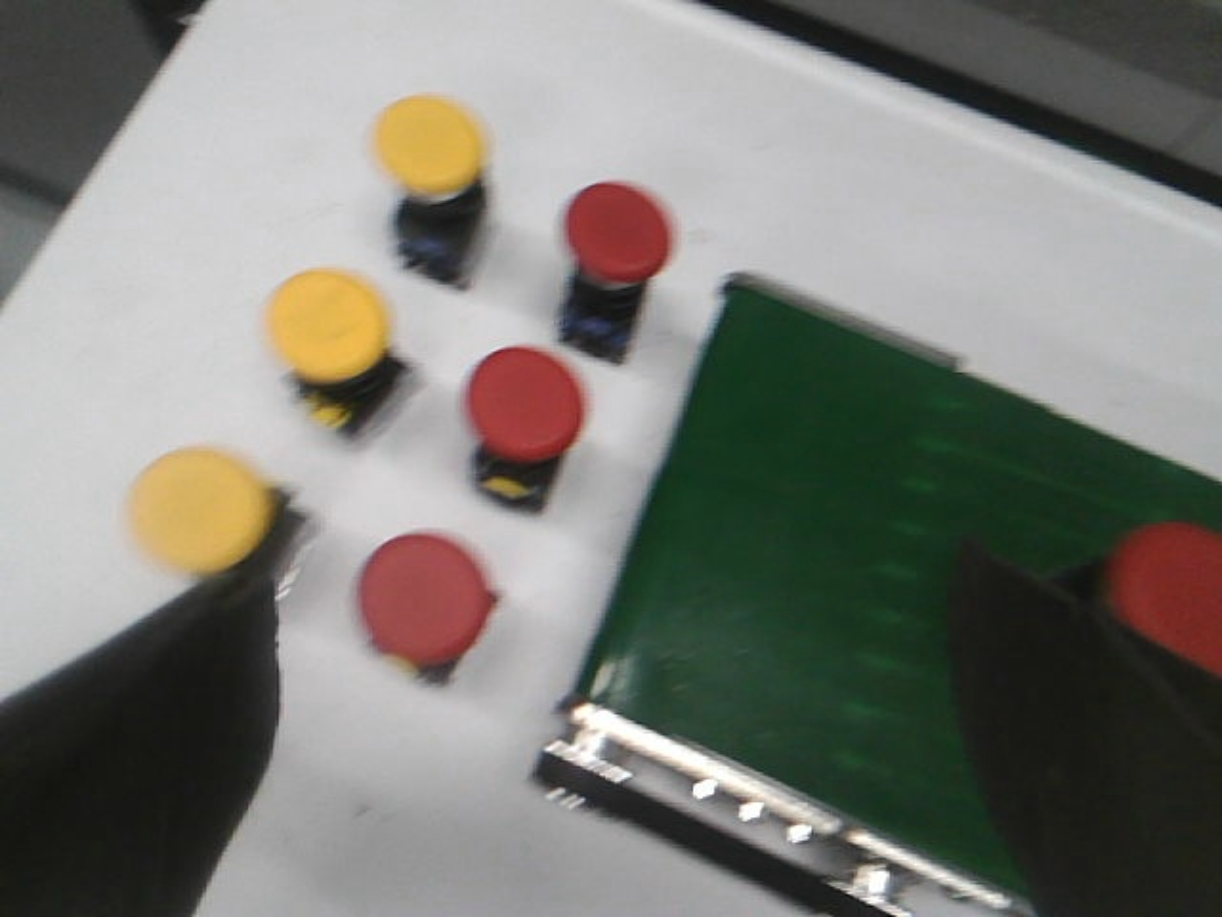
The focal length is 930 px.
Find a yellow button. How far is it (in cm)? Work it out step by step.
Pixel: (201, 511)
Opposite edges: (138, 479), (261, 540)
Size in pixels = √((261 − 138)² + (540 − 479)²) = 137 px
Physical size ≈ 3.9 cm
Depth = focal length × physical size ÷ size in pixels = 930 × 3.9 ÷ 137 = 26.5 cm
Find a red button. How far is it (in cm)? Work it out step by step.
Pixel: (617, 228)
Opposite edges: (568, 232), (669, 232)
Size in pixels = 669 − 568 = 101 px
Physical size ≈ 3.4 cm
Depth = focal length × physical size ÷ size in pixels = 930 × 3.4 ÷ 101 = 31.3 cm
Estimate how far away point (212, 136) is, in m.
0.386
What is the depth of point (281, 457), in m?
0.348
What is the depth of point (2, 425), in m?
0.340
